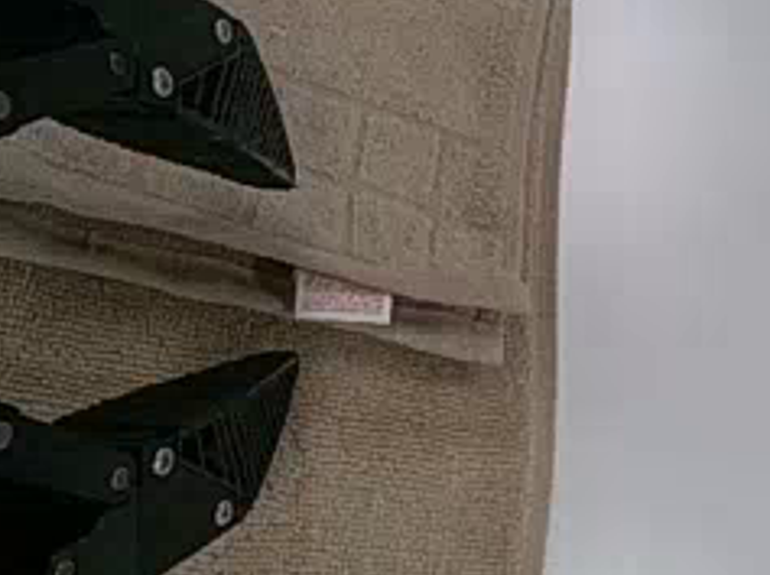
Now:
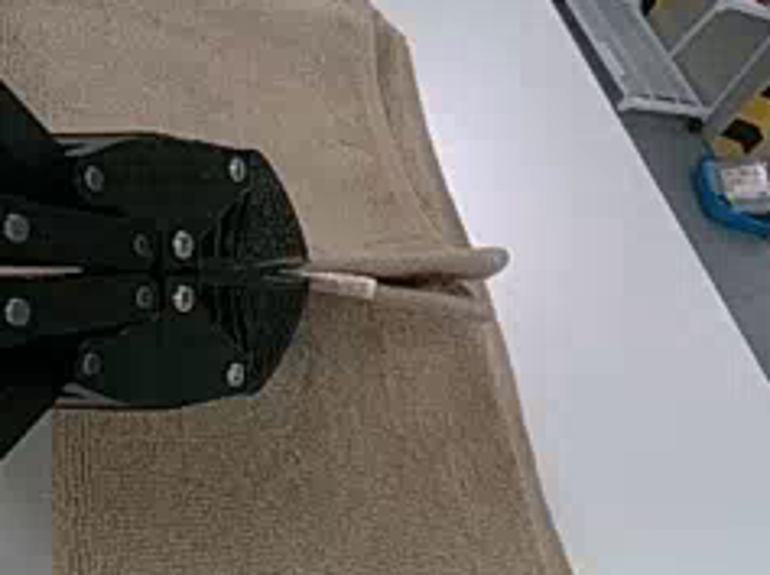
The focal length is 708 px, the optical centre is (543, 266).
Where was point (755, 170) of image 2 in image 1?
out of view
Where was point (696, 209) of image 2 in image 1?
out of view
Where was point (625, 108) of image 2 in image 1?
out of view
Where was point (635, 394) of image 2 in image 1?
out of view
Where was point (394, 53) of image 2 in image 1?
[563, 40]
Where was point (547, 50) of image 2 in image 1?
out of view
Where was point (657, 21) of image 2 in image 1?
out of view
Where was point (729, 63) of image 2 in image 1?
out of view
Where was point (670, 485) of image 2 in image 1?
out of view
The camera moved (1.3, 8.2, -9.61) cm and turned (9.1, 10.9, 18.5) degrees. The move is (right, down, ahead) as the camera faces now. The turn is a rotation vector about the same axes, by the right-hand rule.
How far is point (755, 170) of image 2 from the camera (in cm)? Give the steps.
Same point in image 1: out of view, so can't triangulate
Estimated depth ≈ 215.8 cm
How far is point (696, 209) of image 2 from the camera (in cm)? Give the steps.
Same point in image 1: out of view, so can't triangulate
Estimated depth ≈ 212.1 cm
